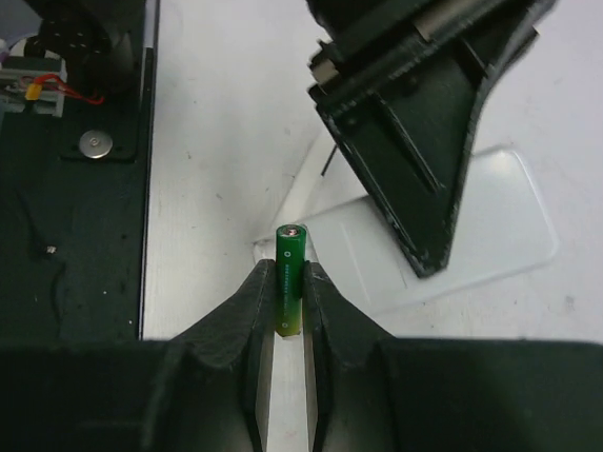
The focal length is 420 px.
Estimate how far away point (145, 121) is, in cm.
41.5
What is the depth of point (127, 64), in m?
0.40
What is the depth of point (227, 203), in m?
0.41
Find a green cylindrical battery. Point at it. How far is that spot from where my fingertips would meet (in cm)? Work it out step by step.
Where the fingertips would meet: pixel (288, 273), depth ≈ 14.9 cm
Green cylindrical battery: pixel (290, 237), depth ≈ 13.8 cm
Ahead = object depth - fingertip depth = 13.8 - 14.9 = -1.1 cm
Right of the fingertips ≈ 0.1 cm
Down from the fingertips ≈ -1.3 cm
Straight-line distance = √(ahead² + right² + down²) = √((-1.1)² + 0.1² + (-1.3)²) = 1.7 cm
